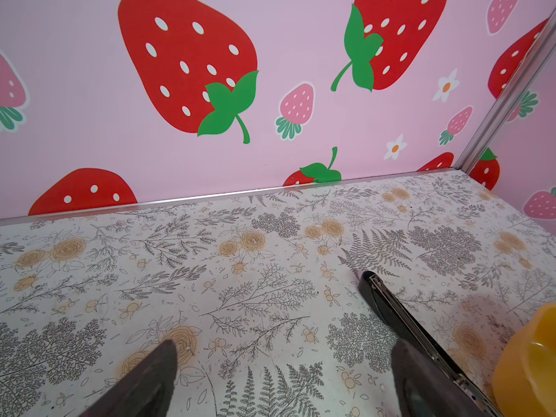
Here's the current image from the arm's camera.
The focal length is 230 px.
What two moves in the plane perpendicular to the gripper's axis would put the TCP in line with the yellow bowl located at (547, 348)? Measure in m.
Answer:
Shift 0.347 m right and 0.192 m down.
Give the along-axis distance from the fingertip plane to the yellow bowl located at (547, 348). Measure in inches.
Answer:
I'd say 5.4 in.
